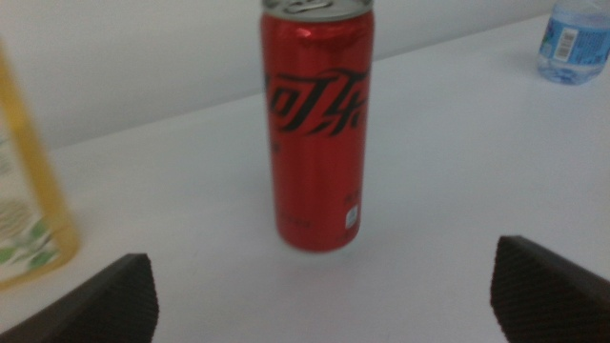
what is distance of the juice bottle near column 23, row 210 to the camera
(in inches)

Close to 9.5 in.

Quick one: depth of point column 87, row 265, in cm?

It's about 28.7 cm away.

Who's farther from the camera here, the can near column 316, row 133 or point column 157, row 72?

Point column 157, row 72 is the farther one.

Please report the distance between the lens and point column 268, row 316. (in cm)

Roughly 24.8 cm.

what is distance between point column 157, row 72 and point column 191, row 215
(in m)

Around 0.202 m, point to point.

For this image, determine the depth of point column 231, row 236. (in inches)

It's about 11.8 in away.

